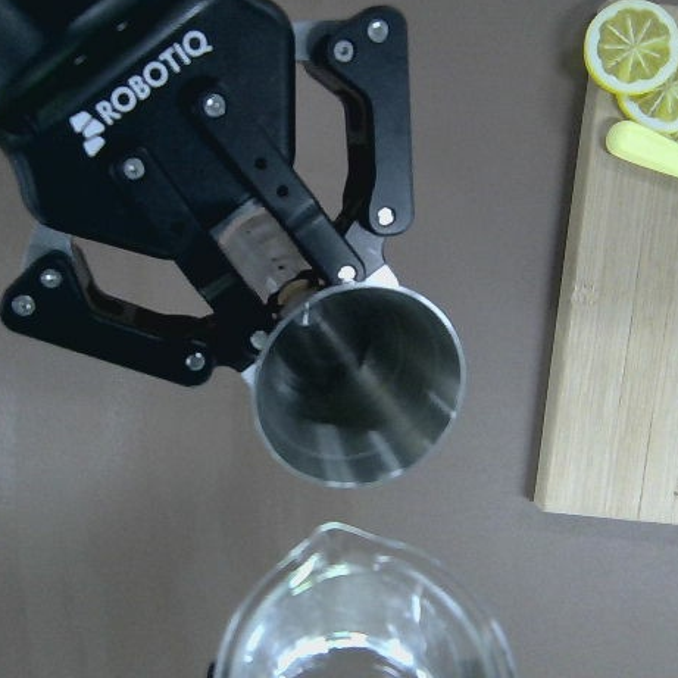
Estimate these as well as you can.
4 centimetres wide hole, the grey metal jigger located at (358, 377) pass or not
Nope
